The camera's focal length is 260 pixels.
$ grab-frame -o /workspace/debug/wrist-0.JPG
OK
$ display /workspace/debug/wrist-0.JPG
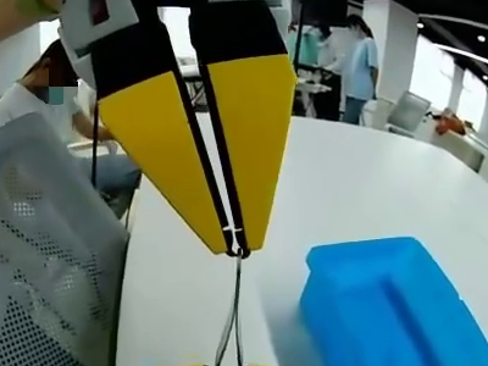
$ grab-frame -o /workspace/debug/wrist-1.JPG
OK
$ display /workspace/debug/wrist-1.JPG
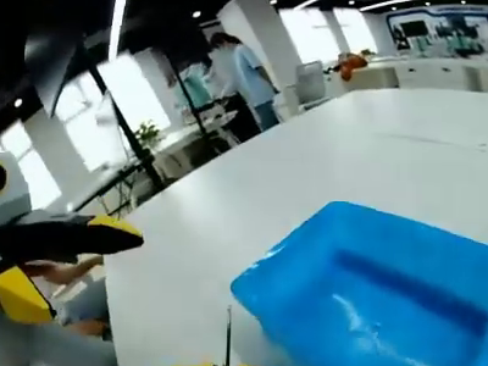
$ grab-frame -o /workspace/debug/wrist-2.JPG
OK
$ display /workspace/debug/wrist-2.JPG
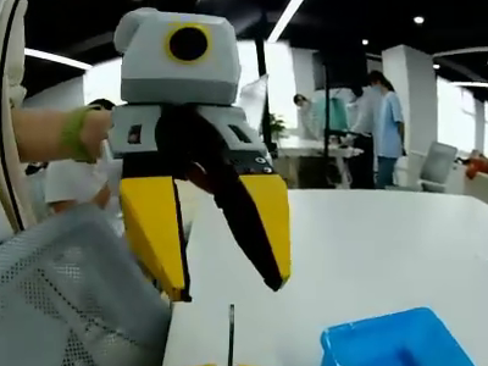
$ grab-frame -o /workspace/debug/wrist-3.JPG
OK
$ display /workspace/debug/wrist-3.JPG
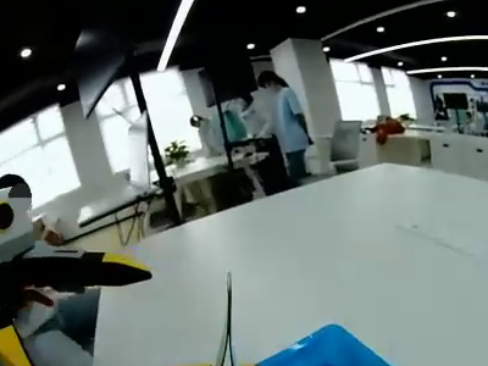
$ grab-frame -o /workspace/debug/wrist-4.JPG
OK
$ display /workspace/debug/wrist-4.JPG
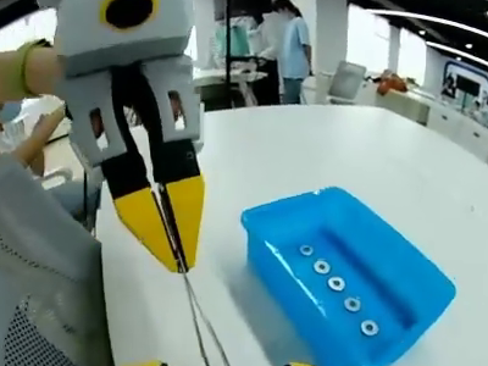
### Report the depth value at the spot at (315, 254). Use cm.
The spot at (315, 254) sits about 24.4 cm away.

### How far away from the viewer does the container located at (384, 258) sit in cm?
It's roughly 20.7 cm from the lens.

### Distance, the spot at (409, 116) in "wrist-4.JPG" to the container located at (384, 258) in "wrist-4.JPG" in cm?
About 292.2 cm apart.

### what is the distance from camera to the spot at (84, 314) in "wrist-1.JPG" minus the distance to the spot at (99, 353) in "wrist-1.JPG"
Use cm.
It's 52.8 cm farther away.

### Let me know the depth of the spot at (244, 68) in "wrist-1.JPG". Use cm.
It's about 209.2 cm away.

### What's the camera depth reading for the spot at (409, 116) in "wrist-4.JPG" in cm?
240.2 cm.

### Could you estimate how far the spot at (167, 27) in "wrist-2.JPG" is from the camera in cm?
The depth is 13.1 cm.

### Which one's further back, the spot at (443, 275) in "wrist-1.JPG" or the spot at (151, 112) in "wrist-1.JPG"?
The spot at (151, 112) in "wrist-1.JPG", it's more distant.

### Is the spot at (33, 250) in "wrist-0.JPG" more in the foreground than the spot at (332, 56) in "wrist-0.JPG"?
Yes

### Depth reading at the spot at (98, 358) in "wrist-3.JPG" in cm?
23.3 cm, roughly.

